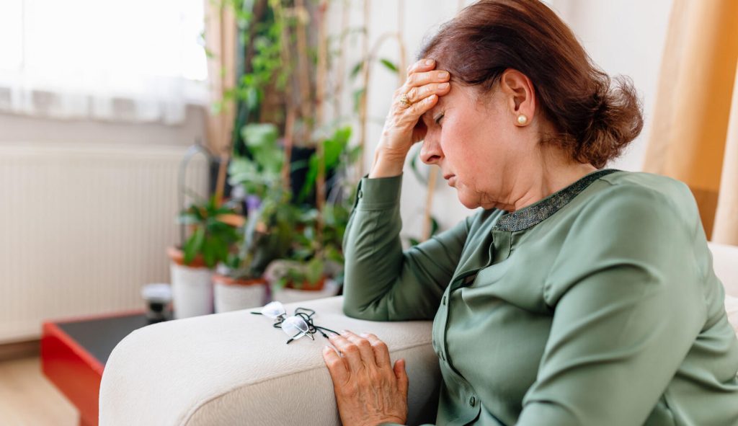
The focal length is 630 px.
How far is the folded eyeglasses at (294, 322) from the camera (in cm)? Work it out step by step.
Edge pixels: (249, 313), (339, 334)
True span ≈ 15.5 cm
Span in the image = √((339 − 249)² + (334 − 313)²) = 92 px
Depth = focal length × true span / span in the image = 630 × 15.5 / 92 = 106.1 cm
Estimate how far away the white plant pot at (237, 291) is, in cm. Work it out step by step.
Edge pixels: (213, 293), (267, 293)
True span ≈ 19.5 cm
Span in the image = 267 − 213 = 54 px
Depth = focal length × true span / span in the image = 630 × 19.5 / 54 = 227.5 cm
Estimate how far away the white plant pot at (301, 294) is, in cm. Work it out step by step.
Edge pixels: (271, 294), (339, 288)
True span ≈ 23.5 cm
Span in the image = √((339 − 271)² + (294 − 288)²) = 68 px
Depth = focal length × true span / span in the image = 630 × 23.5 / 68 = 217.7 cm
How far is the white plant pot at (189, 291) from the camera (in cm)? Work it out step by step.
Edge pixels: (184, 265), (184, 318)
True span ≈ 20.4 cm
Span in the image = 318 − 265 = 53 px
Depth = focal length × true span / span in the image = 630 × 20.4 / 53 = 242.5 cm
